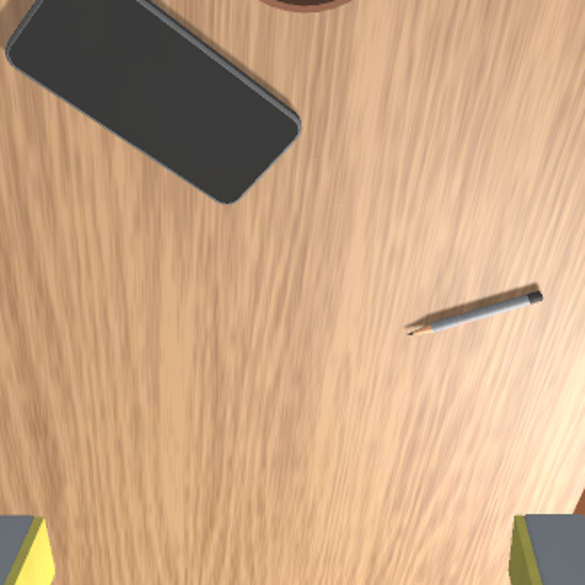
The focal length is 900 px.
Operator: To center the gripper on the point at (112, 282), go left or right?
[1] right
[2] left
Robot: 2
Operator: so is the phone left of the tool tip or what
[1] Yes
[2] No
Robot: 1
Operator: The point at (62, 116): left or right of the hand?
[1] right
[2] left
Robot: 2
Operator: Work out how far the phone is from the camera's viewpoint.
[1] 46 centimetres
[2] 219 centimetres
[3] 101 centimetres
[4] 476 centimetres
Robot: 1
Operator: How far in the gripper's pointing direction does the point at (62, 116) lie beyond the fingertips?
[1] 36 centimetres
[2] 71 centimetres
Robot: 1
